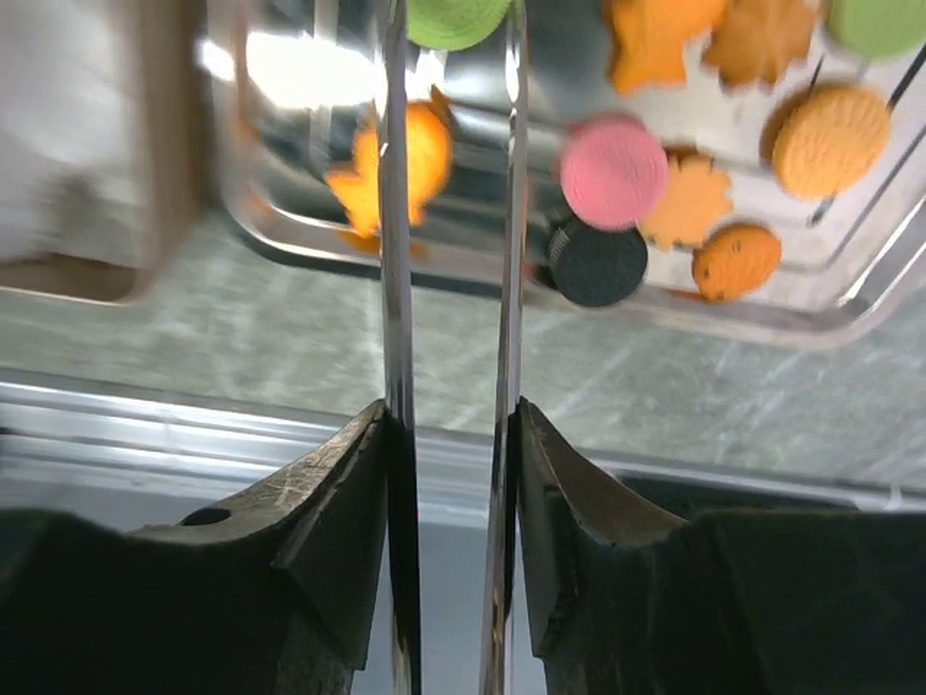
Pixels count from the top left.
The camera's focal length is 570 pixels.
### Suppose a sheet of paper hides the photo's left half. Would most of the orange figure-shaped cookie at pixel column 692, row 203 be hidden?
No

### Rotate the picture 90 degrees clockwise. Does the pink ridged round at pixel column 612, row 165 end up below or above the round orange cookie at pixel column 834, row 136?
Above

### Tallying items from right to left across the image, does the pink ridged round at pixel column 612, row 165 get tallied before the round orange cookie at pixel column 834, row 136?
No

